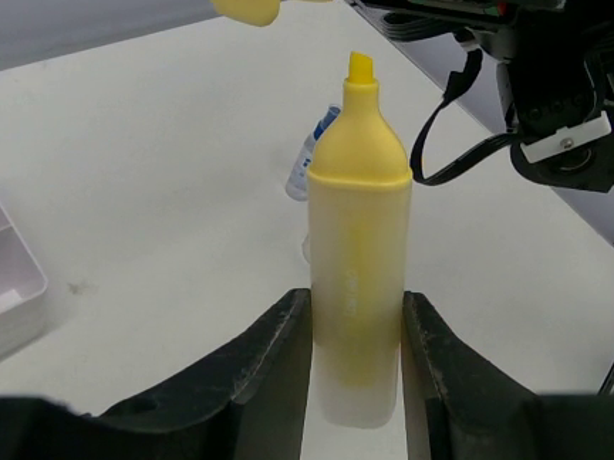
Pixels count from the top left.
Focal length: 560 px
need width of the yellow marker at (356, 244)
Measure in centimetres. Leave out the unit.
2.4
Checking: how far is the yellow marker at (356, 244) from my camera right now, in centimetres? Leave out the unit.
12.5
